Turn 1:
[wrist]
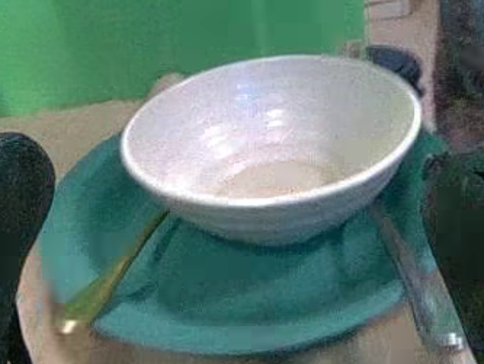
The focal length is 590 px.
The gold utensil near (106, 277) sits 270 millimeters from the camera.
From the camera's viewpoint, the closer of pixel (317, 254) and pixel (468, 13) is pixel (317, 254).
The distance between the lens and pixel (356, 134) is 320 millimeters.
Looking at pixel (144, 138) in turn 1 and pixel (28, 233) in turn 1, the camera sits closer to pixel (28, 233) in turn 1.
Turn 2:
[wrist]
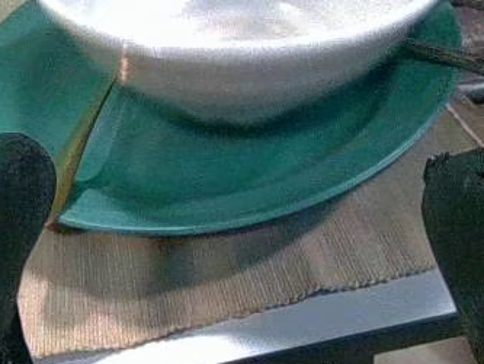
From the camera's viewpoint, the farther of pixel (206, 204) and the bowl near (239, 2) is the bowl near (239, 2).
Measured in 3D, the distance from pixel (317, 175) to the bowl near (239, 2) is 126 millimeters.
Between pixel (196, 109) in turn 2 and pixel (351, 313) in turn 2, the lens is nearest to pixel (351, 313) in turn 2.
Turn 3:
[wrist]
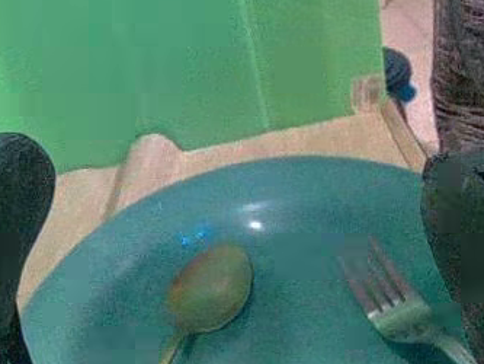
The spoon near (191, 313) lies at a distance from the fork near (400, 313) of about 81 millimeters.
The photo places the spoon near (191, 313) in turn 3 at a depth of 248 millimeters.
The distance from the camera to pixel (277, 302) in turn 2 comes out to 196 millimeters.
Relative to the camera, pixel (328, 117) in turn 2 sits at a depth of 236 millimeters.
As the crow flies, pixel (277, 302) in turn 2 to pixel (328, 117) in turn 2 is 78 millimeters.
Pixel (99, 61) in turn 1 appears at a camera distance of 473 millimeters.
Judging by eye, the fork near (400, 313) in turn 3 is 235 millimeters from the camera.
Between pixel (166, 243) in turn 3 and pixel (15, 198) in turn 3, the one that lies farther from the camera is pixel (166, 243) in turn 3.
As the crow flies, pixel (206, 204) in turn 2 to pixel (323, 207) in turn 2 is 44 millimeters.
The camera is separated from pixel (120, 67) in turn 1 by 476 millimeters.
